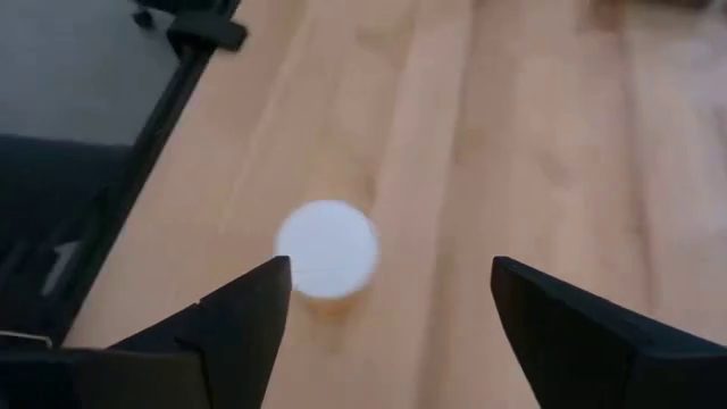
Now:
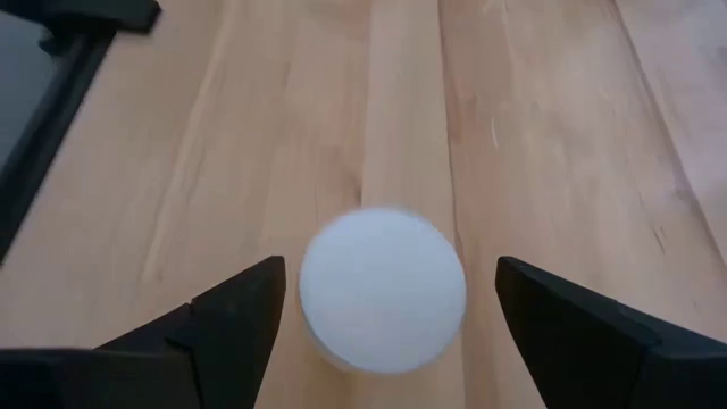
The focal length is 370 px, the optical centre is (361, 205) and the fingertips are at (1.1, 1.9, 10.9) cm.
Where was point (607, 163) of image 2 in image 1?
[580, 196]
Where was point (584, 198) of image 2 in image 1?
[552, 222]
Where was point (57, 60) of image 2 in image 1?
[177, 59]
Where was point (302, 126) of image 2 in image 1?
[341, 134]
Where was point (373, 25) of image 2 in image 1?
[409, 57]
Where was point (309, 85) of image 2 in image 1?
[351, 102]
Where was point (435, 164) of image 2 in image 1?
[436, 177]
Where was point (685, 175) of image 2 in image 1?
[646, 215]
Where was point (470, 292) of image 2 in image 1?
[439, 285]
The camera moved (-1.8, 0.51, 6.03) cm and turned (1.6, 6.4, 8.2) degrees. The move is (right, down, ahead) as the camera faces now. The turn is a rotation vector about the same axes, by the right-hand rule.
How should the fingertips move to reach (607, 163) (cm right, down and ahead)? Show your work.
In image 1: (580, 196)
Lens distortion: small
Without the rotation = (580, 196) rotated by (-1.6, -6.4, -8.2) degrees = (525, 180)
Shift in x = 525 - 607 = -82 px
Pixels from centre = 525 - 361 = 164 px
Depth = (focal length * move right - pixels from centre * move ahead) / shift = (370 * (-1.8) - 164 * 6.03) / (-82) = (-666 - 988.92) / (-82) = -1654.92 / (-82) = 20.2 cm
Right of the camera ≈ 13.6 cm
Down from the camera ≈ -2.3 cm
From the fingertips = (right, down, depth) - fingertips = (13.6, -2.3, 20.2) - (1.1, 1.9, 10.9) = (12.5, -4.2, 9.3) cm
Between the fingers? no
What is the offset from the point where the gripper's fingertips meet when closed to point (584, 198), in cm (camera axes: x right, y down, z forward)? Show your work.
In image 1: (552, 222)
Lens distortion: small
Without the rotation = (552, 222) rotated by (-1.6, -6.4, -8.2) degrees = (504, 208)
Shift in x = 504 - 584 = -80 px
Pixels from centre = 504 - 361 = 143 px
Depth = (focal length * move right - pixels from centre * move ahead) / shift = (370 * (-1.8) - 143 * 6.03) / (-80) = (-666 - 862.29) / (-80) = -1528.29 / (-80) = 19.1 cm
Right of the camera = (x - centre x) * depth / focal length = (584 - 361) * 19.1 / 370 = 11.5 cm
Down from the camera = (y - centre y) * depth / focal length = (198 - 205) * 19.1 / 370 = -0.4 cm
From the fingertips = (right, down, depth) - fingertips = (11.5, -0.4, 19.1) - (1.1, 1.9, 10.9) = (10.4, -2.3, 8.2) cm
Between the fingers? no
